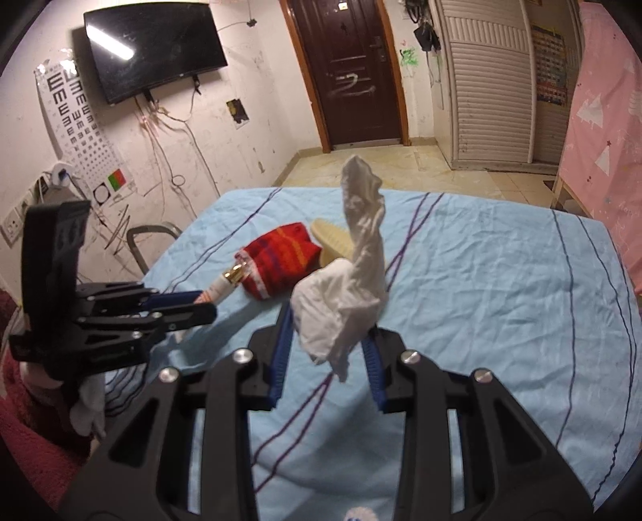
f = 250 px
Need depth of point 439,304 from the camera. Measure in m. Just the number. 0.17
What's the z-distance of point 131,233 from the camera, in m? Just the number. 0.51
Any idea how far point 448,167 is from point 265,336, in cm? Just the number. 211
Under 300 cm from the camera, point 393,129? yes
